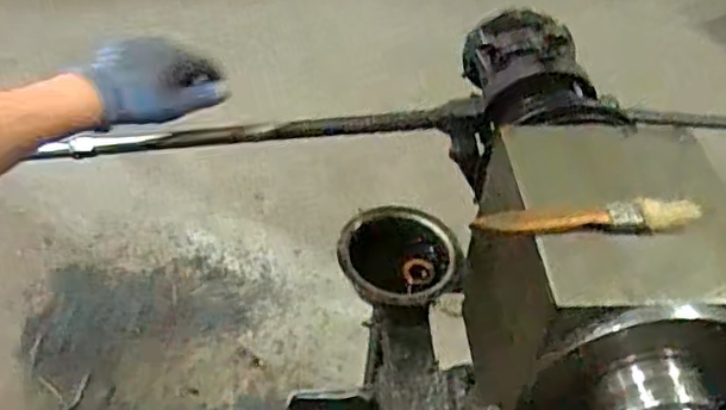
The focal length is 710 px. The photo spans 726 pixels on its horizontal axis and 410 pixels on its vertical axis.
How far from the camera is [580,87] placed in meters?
0.64

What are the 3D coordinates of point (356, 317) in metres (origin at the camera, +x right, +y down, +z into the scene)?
(-0.015, 0.265, 1.680)

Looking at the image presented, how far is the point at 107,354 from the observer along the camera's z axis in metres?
1.57

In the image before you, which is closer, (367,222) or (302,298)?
(367,222)

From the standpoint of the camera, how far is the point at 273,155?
5.678 ft

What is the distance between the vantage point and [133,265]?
1.73 m

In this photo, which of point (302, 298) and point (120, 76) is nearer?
point (120, 76)

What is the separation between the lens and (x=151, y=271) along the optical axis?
1.72m

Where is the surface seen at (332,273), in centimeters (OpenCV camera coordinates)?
(-7.4, 16.8, 174.9)

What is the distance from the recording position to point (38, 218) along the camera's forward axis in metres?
1.76

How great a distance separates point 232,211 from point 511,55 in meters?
1.24

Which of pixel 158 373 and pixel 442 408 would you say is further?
pixel 158 373

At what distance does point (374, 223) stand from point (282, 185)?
1.03 meters

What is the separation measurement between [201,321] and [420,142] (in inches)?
26.28

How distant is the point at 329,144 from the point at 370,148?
4.05 inches

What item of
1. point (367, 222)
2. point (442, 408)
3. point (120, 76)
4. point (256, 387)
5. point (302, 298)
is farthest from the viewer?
point (302, 298)

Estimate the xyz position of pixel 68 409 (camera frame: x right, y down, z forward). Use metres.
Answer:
(-0.611, 0.423, 1.481)

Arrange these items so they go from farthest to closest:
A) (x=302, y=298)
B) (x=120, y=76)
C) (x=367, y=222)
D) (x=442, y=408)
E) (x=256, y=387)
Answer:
(x=302, y=298) > (x=256, y=387) > (x=367, y=222) > (x=442, y=408) > (x=120, y=76)

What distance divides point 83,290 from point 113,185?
0.889 ft

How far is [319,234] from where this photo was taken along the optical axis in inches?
75.37

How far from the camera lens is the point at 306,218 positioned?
1883mm

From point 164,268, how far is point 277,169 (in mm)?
364

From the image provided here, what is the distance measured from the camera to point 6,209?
68.43 inches
